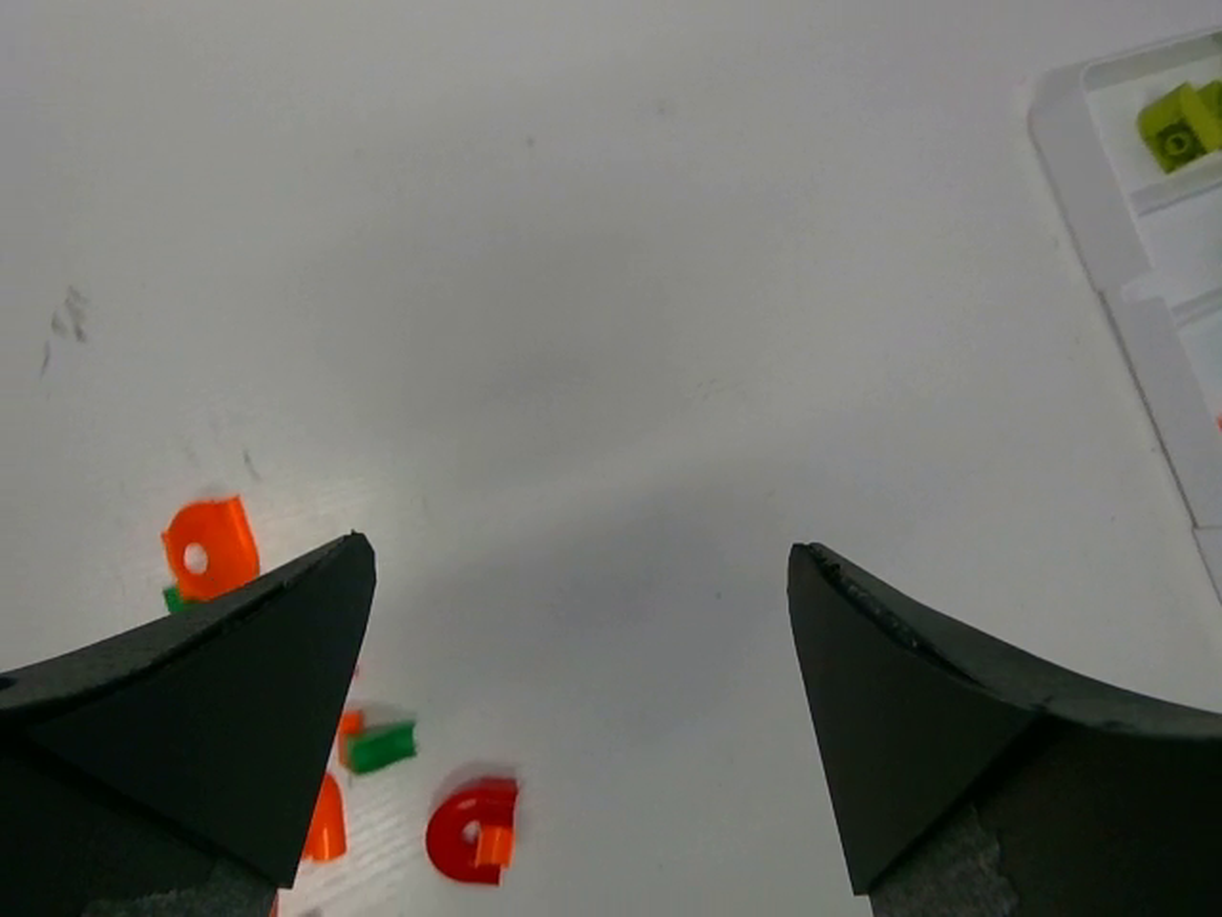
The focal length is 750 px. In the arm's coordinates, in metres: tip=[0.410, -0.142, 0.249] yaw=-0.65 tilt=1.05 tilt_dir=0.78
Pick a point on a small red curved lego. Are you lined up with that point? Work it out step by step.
Small red curved lego: pixel (464, 858)
Where the gripper would land if it went straight down: (490, 566)
Error right in the picture ≈ -0.010 m
Error up in the picture ≈ -0.136 m
Picture right, in the arm's axes = (cos(yaw), sin(yaw)) = (cos(-0.65), sin(-0.65)) = (0.796, -0.605)
Picture up, in the arm's axes = (-sin(yaw), cos(yaw)) = (0.605, 0.796)
Move = error right × picture right + error up × picture up = -0.010 × (0.796, -0.605) + (-0.136) × (0.605, 0.796) = (-0.090, -0.102) m
New position = tip + move = (0.410, -0.142) + (-0.090, -0.102) = (0.320, -0.244) m
Length of the move = √((-0.090)² + (-0.102)²) = 0.136 m
Lined up (within 0.02 m)? 0.136 ≥ 0.02, so no
